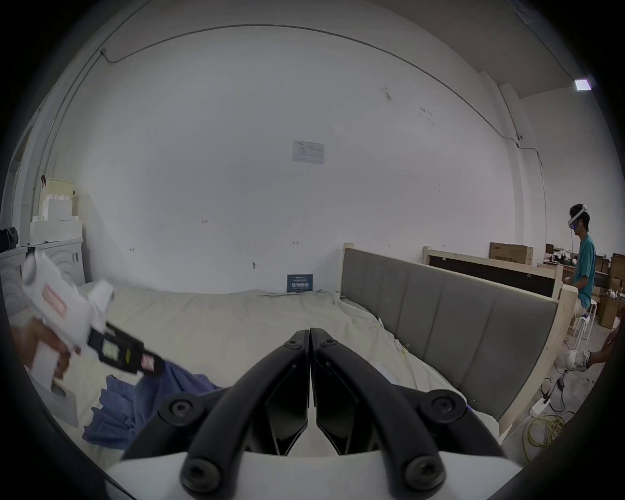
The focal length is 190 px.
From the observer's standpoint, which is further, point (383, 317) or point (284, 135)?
point (284, 135)

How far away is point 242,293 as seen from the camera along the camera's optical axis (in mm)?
1112

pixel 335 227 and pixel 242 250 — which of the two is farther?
pixel 335 227

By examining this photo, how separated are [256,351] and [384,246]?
1178mm

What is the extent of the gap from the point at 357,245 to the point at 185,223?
47.58 inches

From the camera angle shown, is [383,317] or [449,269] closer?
[383,317]

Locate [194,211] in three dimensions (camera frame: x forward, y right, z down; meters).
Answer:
(1.033, -0.772, -0.257)

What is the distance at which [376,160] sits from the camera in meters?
1.290

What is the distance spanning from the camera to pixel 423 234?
1.466 metres

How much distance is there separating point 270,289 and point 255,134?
1066mm

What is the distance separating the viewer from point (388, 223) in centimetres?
136.6

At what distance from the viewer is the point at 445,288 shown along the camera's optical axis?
0.419m

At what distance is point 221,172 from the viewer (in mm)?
1050

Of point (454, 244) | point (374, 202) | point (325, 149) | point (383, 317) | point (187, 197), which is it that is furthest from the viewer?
point (454, 244)

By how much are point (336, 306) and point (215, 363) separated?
2.044ft

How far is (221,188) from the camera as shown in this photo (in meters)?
1.063

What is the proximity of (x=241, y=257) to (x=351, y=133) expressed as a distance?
1.211 m

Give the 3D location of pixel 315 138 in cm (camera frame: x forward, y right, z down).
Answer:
(116.5, 1.6, -79.4)

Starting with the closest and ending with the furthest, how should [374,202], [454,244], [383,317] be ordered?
[383,317] < [374,202] < [454,244]

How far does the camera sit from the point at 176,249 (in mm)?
1023

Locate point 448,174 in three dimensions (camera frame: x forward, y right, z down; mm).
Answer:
(1489, 1407, -786)

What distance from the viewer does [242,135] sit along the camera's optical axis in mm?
1047

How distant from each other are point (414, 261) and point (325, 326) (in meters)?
1.147
